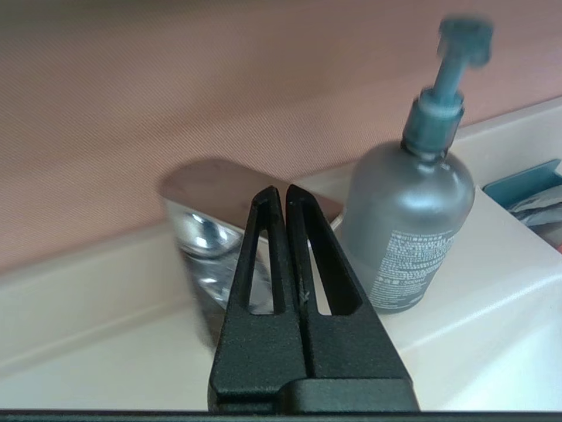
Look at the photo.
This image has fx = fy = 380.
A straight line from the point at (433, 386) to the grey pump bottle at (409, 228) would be 18.2 centimetres long.
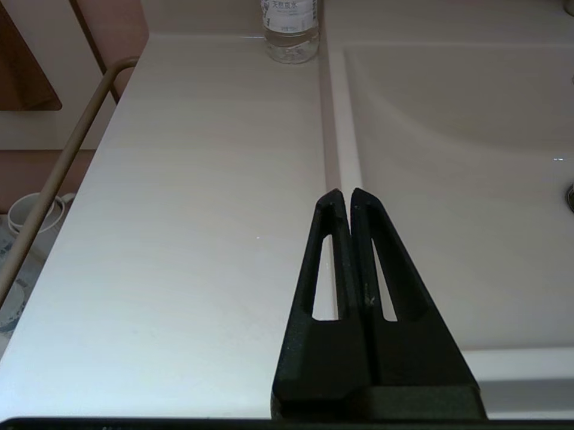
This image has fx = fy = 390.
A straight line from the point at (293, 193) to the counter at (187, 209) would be 9.3 centimetres long.
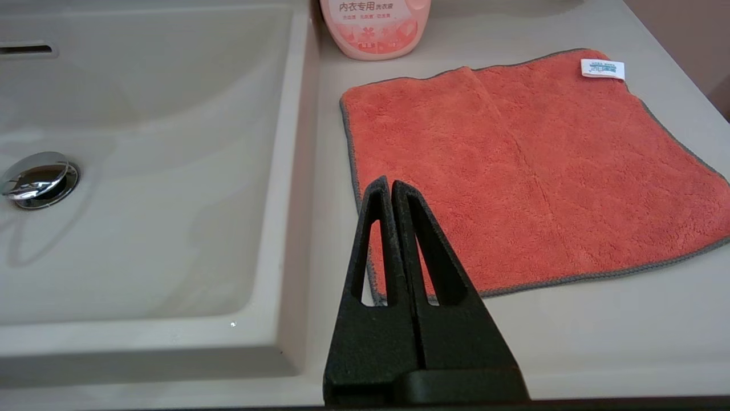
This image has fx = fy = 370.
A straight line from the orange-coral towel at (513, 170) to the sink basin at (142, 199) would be 33.5 centimetres long.
